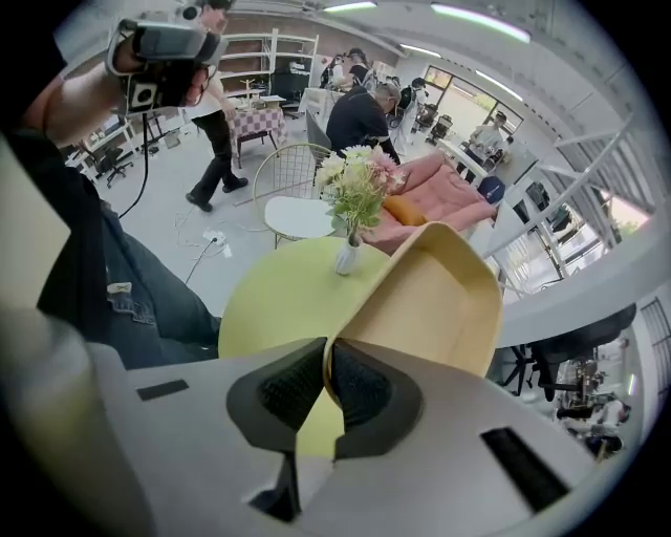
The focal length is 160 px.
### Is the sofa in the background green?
No, the sofa is pink.

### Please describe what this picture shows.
A gripper holds the edge of a tan tray-like object over a round yellow-green table bearing a vase of flowers, in a bright workspace with a pink sofa, chairs and several people.

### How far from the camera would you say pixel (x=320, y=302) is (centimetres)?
40.6 cm

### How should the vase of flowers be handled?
Grip the vase gently and keep it upright.

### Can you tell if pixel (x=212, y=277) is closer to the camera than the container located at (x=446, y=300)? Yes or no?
no

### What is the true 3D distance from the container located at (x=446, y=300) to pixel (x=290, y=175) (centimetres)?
200.7 cm

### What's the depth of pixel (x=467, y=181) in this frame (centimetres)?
82.2 cm

